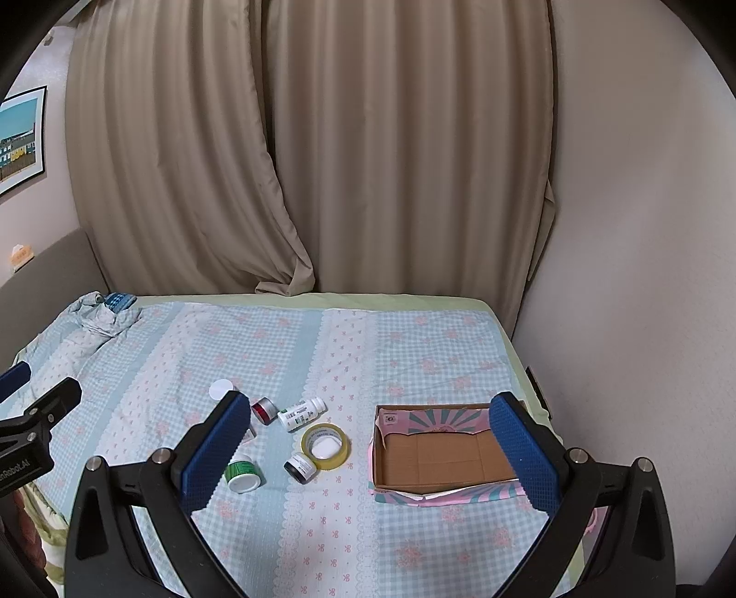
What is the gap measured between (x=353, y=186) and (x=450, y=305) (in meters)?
0.53

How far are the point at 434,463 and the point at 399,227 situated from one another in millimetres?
741

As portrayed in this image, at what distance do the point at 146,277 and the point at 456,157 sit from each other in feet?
4.69

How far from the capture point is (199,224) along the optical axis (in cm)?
94.6

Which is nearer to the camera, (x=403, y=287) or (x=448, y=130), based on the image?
(x=448, y=130)

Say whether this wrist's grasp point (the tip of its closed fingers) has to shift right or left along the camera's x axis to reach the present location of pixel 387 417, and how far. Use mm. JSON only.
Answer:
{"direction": "right", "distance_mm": 37}

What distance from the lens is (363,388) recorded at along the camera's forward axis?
681 millimetres

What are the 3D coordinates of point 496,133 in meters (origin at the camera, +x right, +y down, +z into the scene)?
(0.415, -0.586, 0.710)

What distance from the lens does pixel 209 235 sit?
0.97 metres

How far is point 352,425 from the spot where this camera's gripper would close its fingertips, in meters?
0.52

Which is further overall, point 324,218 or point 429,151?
point 324,218

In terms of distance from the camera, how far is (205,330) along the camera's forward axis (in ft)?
2.80

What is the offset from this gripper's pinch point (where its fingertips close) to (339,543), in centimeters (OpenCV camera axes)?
(-5.3, 37.3, 24.7)

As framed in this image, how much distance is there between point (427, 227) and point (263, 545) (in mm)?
1026

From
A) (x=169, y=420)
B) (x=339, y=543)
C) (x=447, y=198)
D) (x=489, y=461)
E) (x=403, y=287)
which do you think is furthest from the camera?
(x=403, y=287)

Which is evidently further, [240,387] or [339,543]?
[240,387]

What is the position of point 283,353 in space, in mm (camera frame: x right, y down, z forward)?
(-245, 113, 785)

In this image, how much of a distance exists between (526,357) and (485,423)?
57.0 centimetres

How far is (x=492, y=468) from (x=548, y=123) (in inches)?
39.39

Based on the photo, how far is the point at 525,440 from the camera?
0.256 feet

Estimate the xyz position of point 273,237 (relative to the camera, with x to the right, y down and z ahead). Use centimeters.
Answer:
(-33.6, -27.0, 93.4)

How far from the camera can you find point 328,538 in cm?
38.5

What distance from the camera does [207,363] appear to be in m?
0.73

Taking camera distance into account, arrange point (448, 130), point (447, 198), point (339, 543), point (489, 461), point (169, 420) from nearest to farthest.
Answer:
point (339, 543) < point (489, 461) < point (169, 420) < point (448, 130) < point (447, 198)

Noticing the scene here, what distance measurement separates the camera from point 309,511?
43.0 centimetres

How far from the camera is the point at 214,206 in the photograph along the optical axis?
0.86 m

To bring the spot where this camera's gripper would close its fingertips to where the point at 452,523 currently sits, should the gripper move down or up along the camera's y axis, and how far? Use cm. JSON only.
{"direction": "down", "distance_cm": 35.0}
